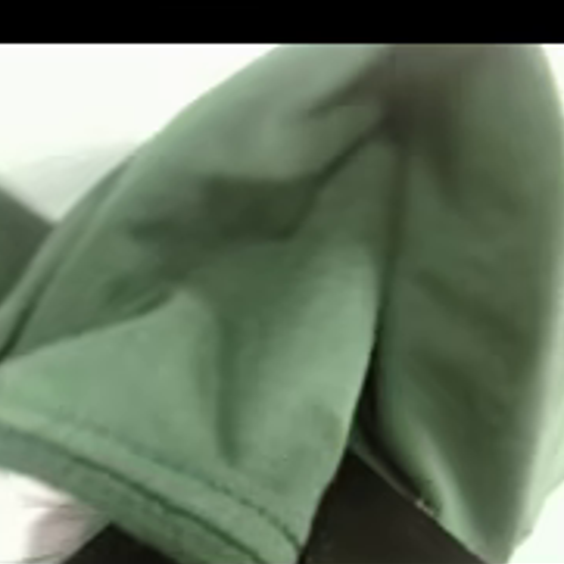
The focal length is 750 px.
How far does the point at (14,91) sit from the point at (20,104) in millimeters? Return JSON.
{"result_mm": 3}
the depth at the point at (129,138) in millimeters? Return JSON.
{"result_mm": 172}
Relative to the camera, is the point at (204,63) nearer than the point at (20,104)? Return JSON.
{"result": false}
Tell me the distance between the camera and the point at (82,73). (in millimeters) Return JSON.
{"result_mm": 160}
How far is the point at (135,110) from where the picture was taken in millimeters? Return JSON.
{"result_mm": 171}
what depth is the point at (14,91) at
(in millimeters) Return JSON.
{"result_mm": 151}
Can you tell how far the point at (101,129) is from the camera in millimeters? Return JSON.
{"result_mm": 166}
